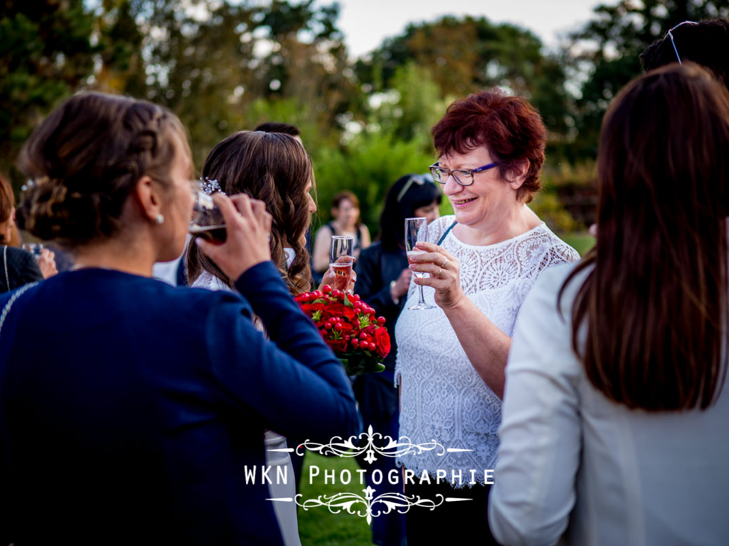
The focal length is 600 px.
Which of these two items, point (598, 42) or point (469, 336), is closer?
point (469, 336)

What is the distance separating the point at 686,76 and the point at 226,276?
173 cm

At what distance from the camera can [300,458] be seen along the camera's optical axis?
3.84 m

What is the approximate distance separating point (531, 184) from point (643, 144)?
1.63 m

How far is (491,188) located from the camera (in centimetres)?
285

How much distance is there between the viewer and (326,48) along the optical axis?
30.3m

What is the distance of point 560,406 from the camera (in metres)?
1.38

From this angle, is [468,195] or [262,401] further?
[468,195]

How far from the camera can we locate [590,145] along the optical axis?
33.4 metres

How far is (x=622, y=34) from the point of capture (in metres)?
34.1

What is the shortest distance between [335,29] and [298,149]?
33.7 metres

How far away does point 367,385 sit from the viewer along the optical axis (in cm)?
491

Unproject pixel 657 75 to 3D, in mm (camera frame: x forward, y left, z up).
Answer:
(1382, -682, 460)

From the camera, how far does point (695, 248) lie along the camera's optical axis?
132 cm

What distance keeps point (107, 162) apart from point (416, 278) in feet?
4.59

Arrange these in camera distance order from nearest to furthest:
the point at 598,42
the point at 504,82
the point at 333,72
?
1. the point at 333,72
2. the point at 598,42
3. the point at 504,82

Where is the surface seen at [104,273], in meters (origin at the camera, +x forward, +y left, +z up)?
(1.42, 0.62, 0.00)

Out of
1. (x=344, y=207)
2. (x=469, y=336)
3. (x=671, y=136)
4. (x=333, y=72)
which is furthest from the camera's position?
(x=333, y=72)

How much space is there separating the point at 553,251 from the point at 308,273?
1147 mm

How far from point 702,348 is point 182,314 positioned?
117 cm

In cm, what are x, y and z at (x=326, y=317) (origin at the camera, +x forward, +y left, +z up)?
(256, 16, -19)

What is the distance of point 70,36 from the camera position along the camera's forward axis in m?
12.5

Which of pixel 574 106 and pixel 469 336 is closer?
pixel 469 336
